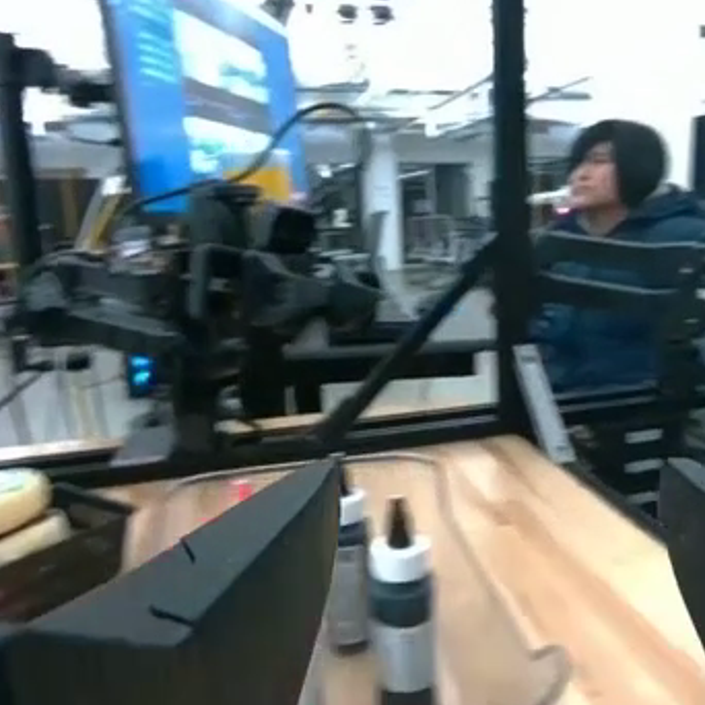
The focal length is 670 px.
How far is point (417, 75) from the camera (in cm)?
469.0
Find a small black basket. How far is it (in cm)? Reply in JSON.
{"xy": [13, 594], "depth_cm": 43.3}
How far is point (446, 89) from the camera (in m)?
4.73
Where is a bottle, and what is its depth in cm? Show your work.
Location: (398, 549)
Edges: (372, 613), (432, 610)
Size in pixels = √((432 - 372)² + (613 - 610)²) = 60 px
Real size ≈ 3.0 cm
Distance = focal length · real size / size in pixels = 670 · 3.0 / 60 = 33.5 cm
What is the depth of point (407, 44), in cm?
463.5
